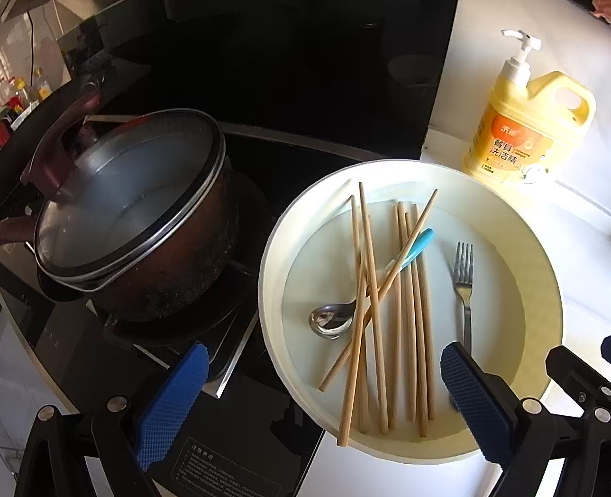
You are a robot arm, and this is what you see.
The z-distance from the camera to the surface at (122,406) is 6.2 centimetres.
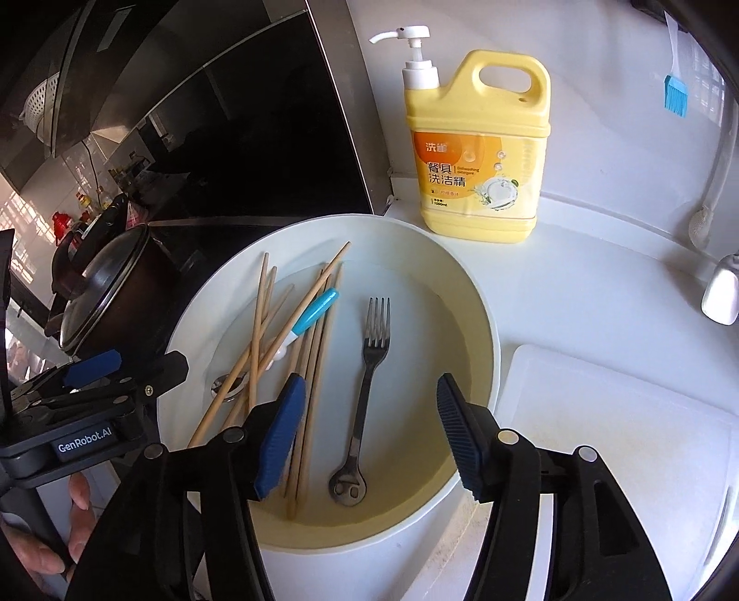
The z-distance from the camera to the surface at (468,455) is 7.4 centimetres.
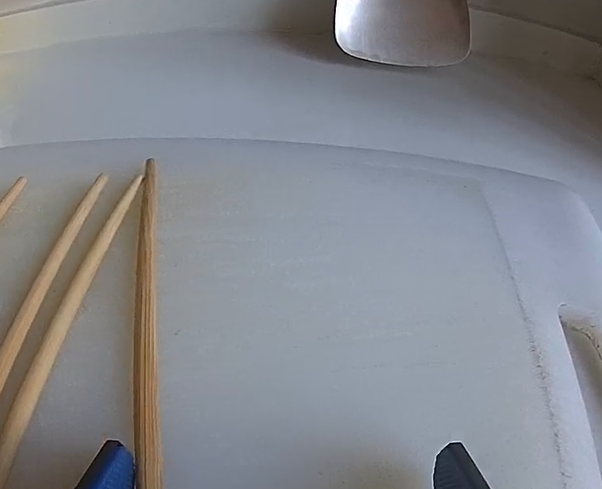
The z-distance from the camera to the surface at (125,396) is 12.8 centimetres.
